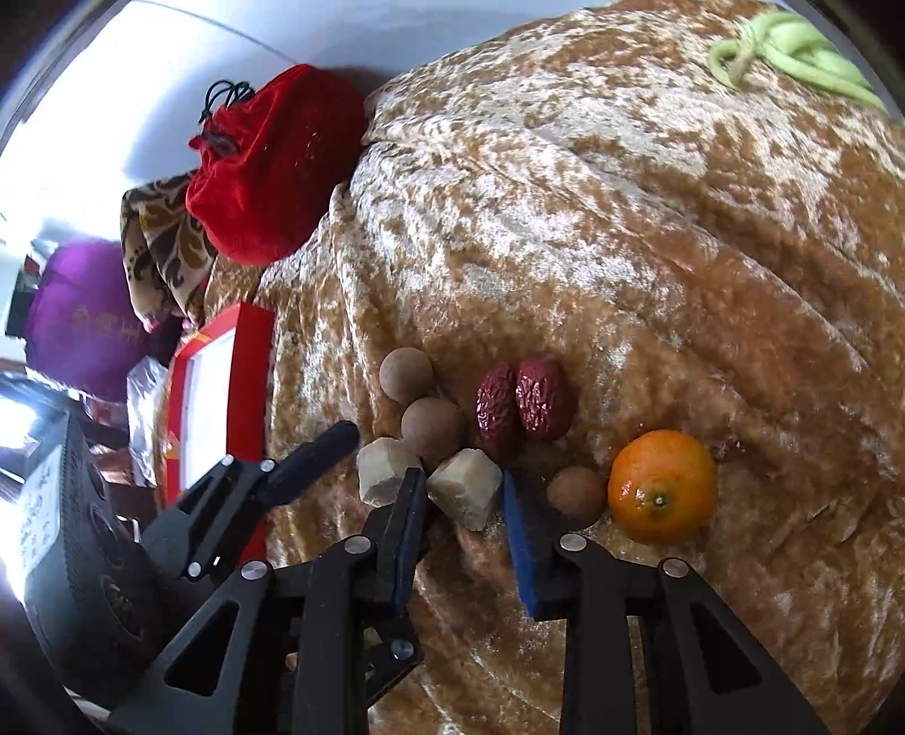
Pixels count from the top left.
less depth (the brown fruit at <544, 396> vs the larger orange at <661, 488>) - the larger orange
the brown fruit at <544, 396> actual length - 0.027 meters
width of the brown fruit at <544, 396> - 0.018 meters
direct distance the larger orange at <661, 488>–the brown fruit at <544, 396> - 0.045 meters
